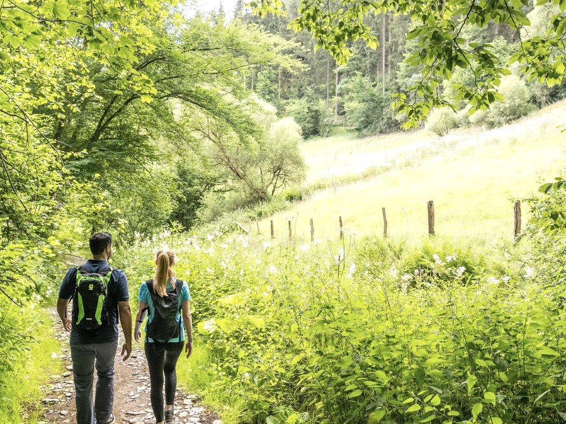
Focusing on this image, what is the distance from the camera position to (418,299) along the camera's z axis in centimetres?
496

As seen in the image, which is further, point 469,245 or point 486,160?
point 486,160

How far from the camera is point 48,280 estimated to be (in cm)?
759

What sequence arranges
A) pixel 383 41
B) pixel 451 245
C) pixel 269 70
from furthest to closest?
1. pixel 383 41
2. pixel 269 70
3. pixel 451 245

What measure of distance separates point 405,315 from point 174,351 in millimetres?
2566

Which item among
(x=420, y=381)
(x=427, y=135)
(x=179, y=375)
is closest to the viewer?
(x=420, y=381)

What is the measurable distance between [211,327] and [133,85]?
10.1 ft

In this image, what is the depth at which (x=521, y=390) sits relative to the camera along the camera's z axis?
3.00 meters

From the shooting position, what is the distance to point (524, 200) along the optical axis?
8.20 meters

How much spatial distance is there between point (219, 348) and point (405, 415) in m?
4.03

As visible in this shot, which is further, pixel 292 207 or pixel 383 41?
pixel 383 41

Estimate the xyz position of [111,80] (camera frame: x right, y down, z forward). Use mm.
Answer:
(-5669, -4330, 13757)

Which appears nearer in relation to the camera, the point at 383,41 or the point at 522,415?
the point at 522,415

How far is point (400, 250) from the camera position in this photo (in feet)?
44.3

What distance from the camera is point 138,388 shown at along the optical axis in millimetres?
6408

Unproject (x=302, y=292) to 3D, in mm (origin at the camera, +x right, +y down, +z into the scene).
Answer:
(262, 1089, 5643)

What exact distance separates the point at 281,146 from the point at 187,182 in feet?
28.4

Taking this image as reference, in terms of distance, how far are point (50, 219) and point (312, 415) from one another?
5551 mm

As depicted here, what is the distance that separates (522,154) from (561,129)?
21071 millimetres

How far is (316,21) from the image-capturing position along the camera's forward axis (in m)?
5.18

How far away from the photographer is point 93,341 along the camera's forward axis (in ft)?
14.2

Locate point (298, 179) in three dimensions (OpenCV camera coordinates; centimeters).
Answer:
(130, -280, 3617)

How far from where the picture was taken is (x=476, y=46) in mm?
3494
